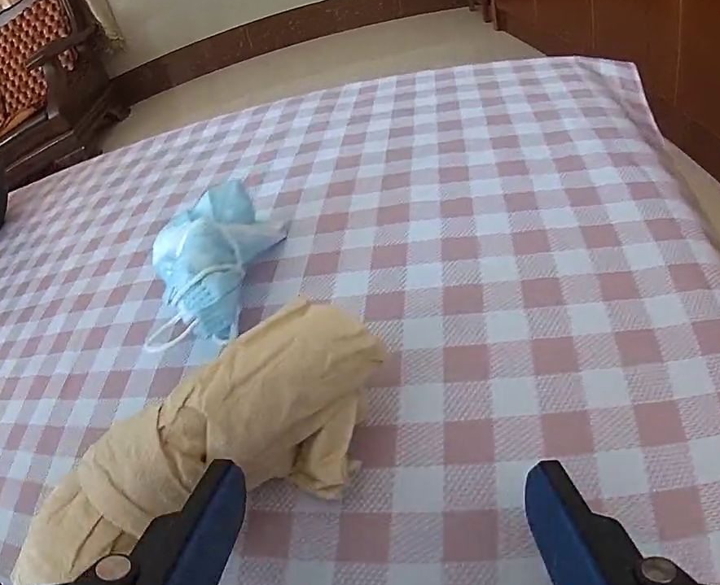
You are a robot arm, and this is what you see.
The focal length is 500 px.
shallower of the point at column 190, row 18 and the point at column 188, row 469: the point at column 188, row 469
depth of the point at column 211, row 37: 2220 mm
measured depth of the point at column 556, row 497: 89 mm
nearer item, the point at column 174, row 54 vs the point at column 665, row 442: the point at column 665, row 442
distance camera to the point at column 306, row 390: 124 mm
